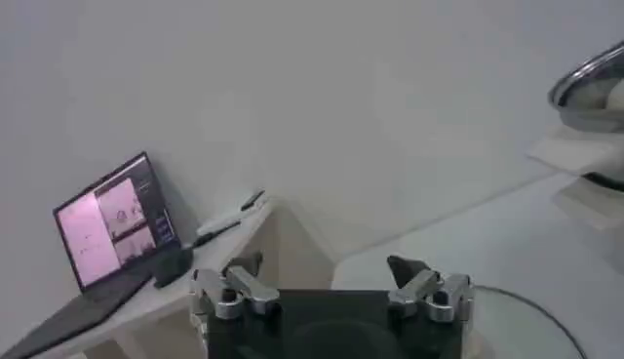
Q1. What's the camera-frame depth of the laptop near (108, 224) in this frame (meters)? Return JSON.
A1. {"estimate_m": 0.858}

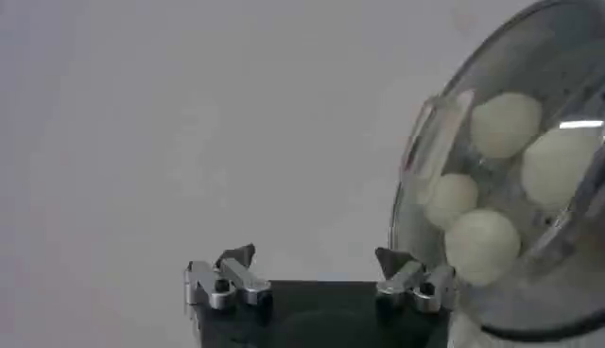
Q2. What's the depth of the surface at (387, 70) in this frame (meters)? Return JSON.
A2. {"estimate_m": 0.633}

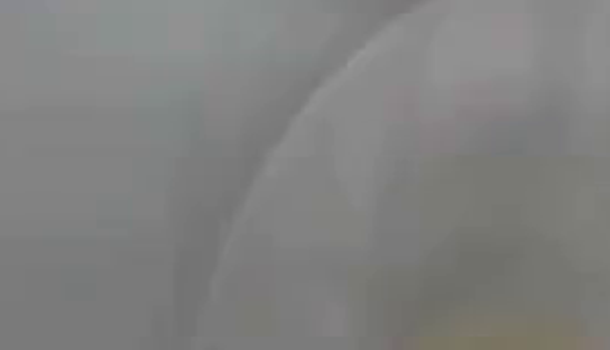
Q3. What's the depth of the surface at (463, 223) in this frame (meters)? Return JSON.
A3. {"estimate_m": 0.229}

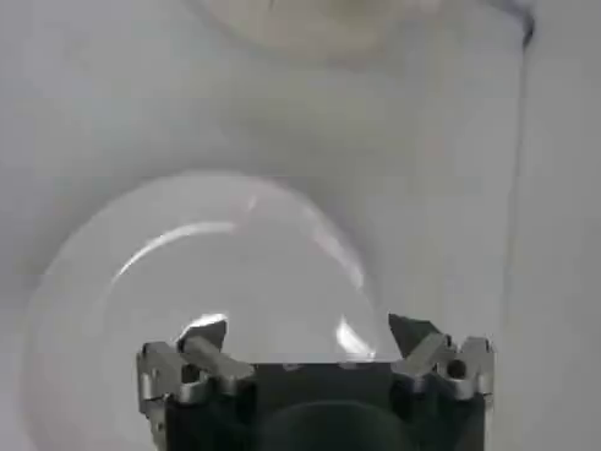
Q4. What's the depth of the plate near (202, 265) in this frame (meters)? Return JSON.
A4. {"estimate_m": 0.361}

